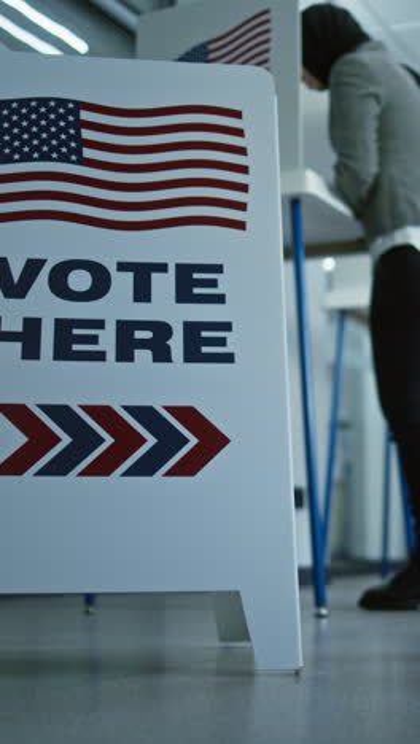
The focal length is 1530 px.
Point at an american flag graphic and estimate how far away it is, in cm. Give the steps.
Pixel: (237, 45)
Endpoints: (178, 61), (271, 34)
Size in pixels = √((271 − 178)² + (61 − 34)²) = 97 px
Physical size ≈ 23.8 cm
Depth = focal length × physical size ÷ size in pixels = 1530 × 23.8 ÷ 97 = 375.4 cm
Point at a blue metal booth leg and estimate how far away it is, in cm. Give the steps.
Pixel: (307, 406)
Endpoints: (295, 199), (320, 616)
Size in pixels = √((320 − 295)² + (616 − 199)²) = 418 px
Physical size ≈ 94.6 cm
Depth = focal length × physical size ÷ size in pixels = 1530 × 94.6 ÷ 418 = 346.3 cm
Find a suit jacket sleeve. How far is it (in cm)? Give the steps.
Pixel: (355, 129)
Endpoints: (353, 53), (357, 215)
Size in pixels = √((357 − 353)² + (215 − 53)²) = 162 px
Physical size ≈ 38.1 cm
Depth = focal length × physical size ÷ size in pixels = 1530 × 38.1 ÷ 162 = 359.8 cm
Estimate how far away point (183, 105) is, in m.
2.552
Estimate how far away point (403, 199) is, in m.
3.526
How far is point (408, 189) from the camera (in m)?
3.542
